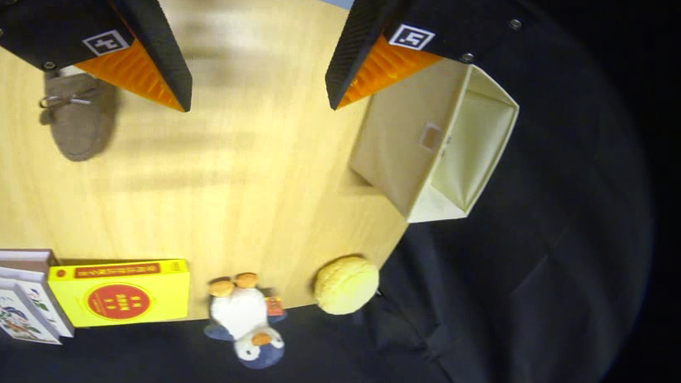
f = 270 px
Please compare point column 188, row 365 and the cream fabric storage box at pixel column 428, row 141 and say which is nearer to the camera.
Looks like the cream fabric storage box at pixel column 428, row 141.
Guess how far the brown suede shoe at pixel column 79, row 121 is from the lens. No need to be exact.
Somewhere near 7 inches.
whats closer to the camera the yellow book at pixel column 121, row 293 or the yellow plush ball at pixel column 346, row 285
Closer: the yellow book
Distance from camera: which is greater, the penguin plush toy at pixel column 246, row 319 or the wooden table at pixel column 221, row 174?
The penguin plush toy is further.
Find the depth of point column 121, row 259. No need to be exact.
Point column 121, row 259 sits about 14 inches away.
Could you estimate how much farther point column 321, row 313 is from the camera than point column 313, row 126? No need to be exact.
19 inches.
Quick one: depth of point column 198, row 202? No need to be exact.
Close to 15 inches.
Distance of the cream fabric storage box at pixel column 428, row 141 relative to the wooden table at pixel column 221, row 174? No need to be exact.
Approximately 12 inches.
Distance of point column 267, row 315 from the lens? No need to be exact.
Approximately 20 inches.
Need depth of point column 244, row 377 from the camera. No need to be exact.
The depth is 20 inches.
